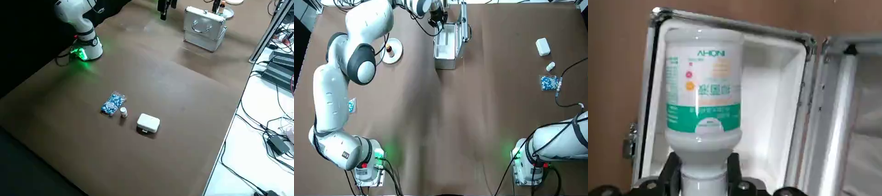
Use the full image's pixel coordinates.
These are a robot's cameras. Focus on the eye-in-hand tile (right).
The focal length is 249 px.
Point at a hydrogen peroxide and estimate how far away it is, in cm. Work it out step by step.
Pixel: (703, 97)
Endpoints: (666, 116), (740, 116)
Size in the image = 740 - 666 = 74 px
True size: about 4.1 cm
Distance = focal length * true size / size in the image = 249 * 4.1 / 74 = 13.8 cm
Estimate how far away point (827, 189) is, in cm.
25.1
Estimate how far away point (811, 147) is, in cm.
24.9
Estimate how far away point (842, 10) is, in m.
0.376
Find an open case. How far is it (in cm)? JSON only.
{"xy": [769, 93], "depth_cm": 28.1}
